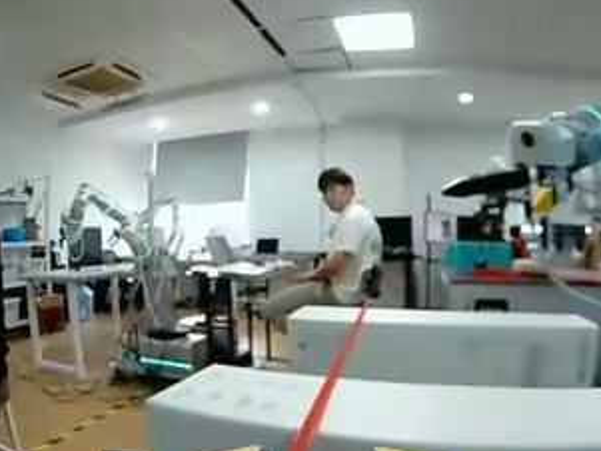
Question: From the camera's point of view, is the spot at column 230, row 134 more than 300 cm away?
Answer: yes

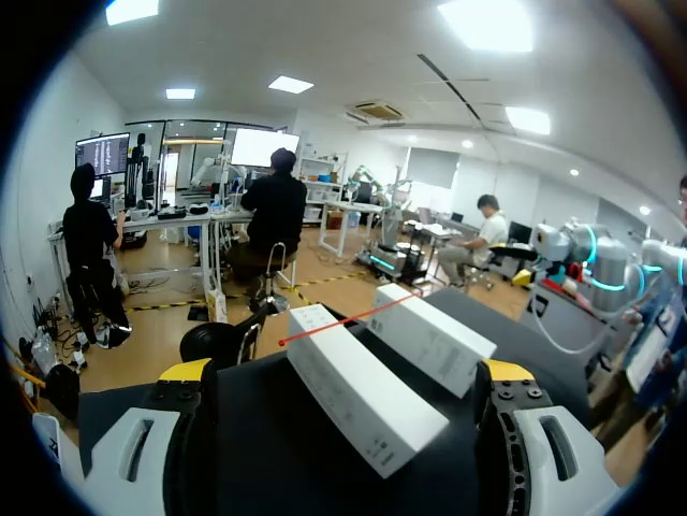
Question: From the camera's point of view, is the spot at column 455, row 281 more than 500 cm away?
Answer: no

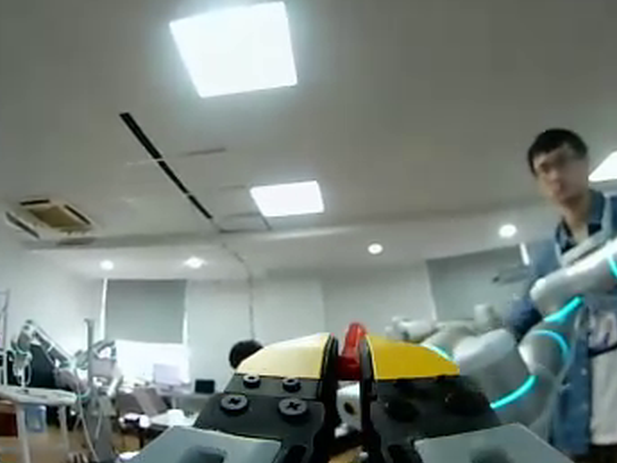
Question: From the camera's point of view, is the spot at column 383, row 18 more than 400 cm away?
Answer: no

